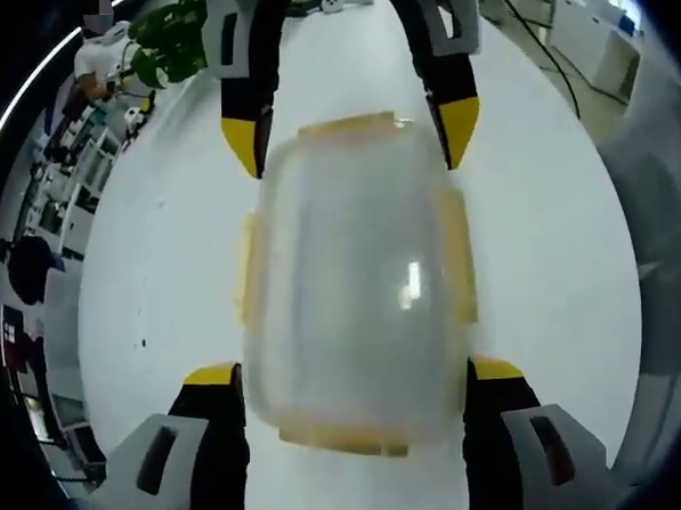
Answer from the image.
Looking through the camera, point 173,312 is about 23 centimeters away.
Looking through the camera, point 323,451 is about 15 centimeters away.
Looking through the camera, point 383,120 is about 21 centimeters away.
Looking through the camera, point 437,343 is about 14 centimeters away.
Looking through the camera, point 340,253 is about 18 centimeters away.
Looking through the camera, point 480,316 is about 14 centimeters away.
